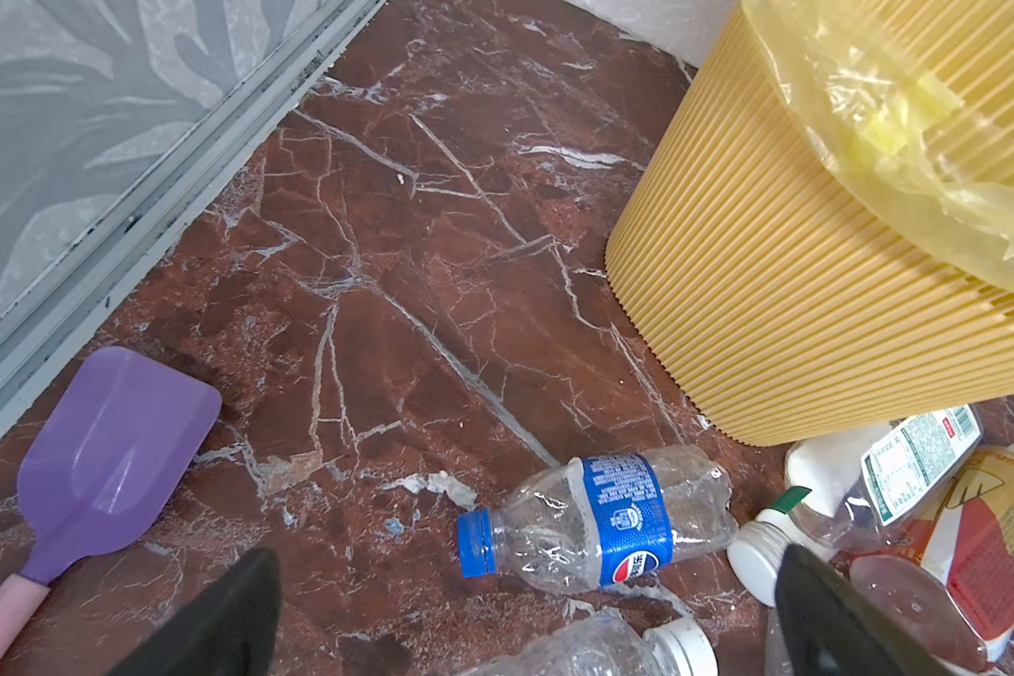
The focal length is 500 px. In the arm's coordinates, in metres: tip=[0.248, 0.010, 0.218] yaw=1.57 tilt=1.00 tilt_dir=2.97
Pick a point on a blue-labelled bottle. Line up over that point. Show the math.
Blue-labelled bottle: pixel (619, 521)
Where the gripper would land: (418, 593)
Error right in the picture ~ 0.099 m
Error up in the picture ~ 0.030 m
Picture right, in the arm's axes = (cos(yaw), sin(yaw)) = (cos(1.57), sin(1.57)) = (0.001, 1.000)
Picture up, in the arm's axes = (-sin(yaw), cos(yaw)) = (-1.000, 0.001)
Move = error right * picture right + error up * picture up = 0.099 * (0.001, 1.000) + 0.030 * (-1.000, 0.001) = (-0.030, 0.099) m
Target = tip + move = (0.248, 0.010) + (-0.030, 0.099) = (0.218, 0.109) m
Distance to move = sqrt((-0.030)**2 + 0.099**2) = 0.103 m
Lined up already (within 0.02 m)? 0.103 >= 0.02, so no
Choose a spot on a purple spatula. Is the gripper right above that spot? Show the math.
Purple spatula: pixel (114, 452)
Where the gripper would land: (418, 593)
Error right in the picture ~ -0.159 m
Error up in the picture ~ 0.061 m
Picture right, in the arm's axes = (cos(yaw), sin(yaw)) = (cos(1.57), sin(1.57)) = (0.001, 1.000)
Picture up, in the arm's axes = (-sin(yaw), cos(yaw)) = (-1.000, 0.001)
Move = error right * picture right + error up * picture up = -0.159 * (0.001, 1.000) + 0.061 * (-1.000, 0.001) = (-0.061, -0.159) m
Target = tip + move = (0.248, 0.010) + (-0.061, -0.159) = (0.187, -0.149) m
Distance to move = sqrt((-0.061)**2 + (-0.159)**2) = 0.170 m
Lined up (within 0.02 m)? 0.170 >= 0.02, so no
